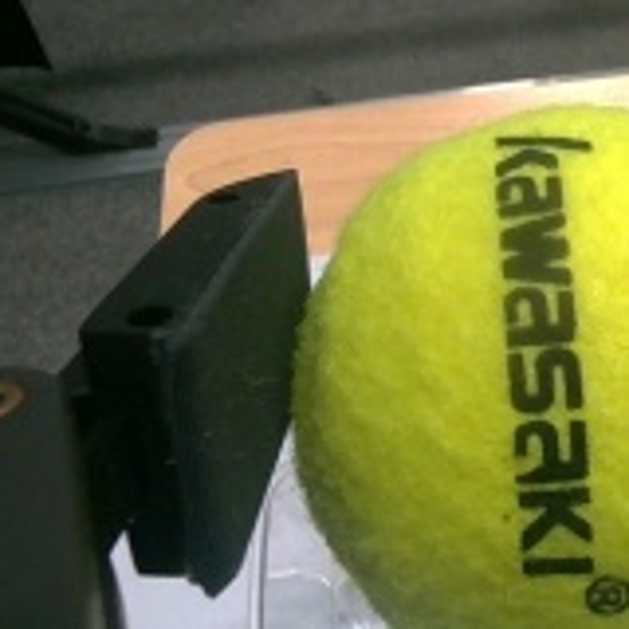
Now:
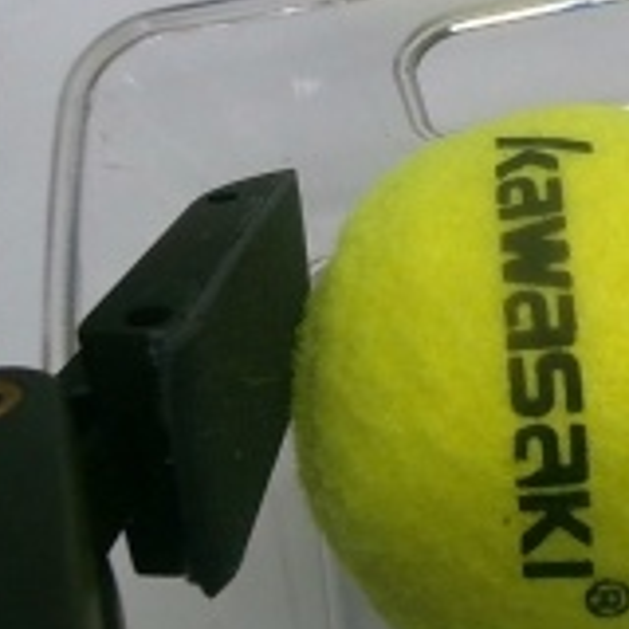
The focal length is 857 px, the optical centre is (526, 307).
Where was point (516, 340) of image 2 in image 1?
moved
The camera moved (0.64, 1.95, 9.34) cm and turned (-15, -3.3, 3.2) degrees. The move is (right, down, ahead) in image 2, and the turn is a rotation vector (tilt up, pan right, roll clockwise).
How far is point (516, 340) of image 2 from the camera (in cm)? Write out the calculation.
Match in image 1: it moved, so can't triangulate
Depth by eye ≈ 6.5 cm
